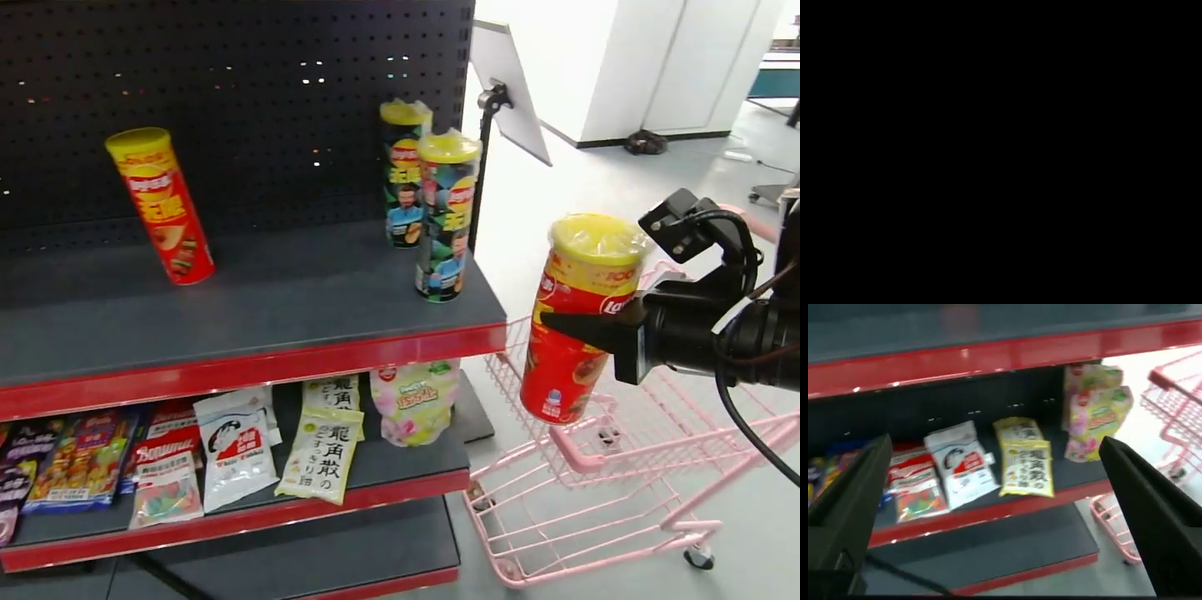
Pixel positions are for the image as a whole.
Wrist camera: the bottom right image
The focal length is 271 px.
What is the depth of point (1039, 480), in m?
0.675
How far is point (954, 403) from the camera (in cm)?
77.7
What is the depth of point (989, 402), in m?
0.799
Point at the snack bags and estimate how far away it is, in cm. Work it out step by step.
Pixel: (958, 460)
Opposite edges: (937, 473), (985, 456)
Span in the image = √((985 − 937)² + (473 − 456)²) = 51 px
Real span ≈ 12.9 cm
Distance = focal length × real span / span in the image = 271 × 12.9 / 51 = 68.5 cm
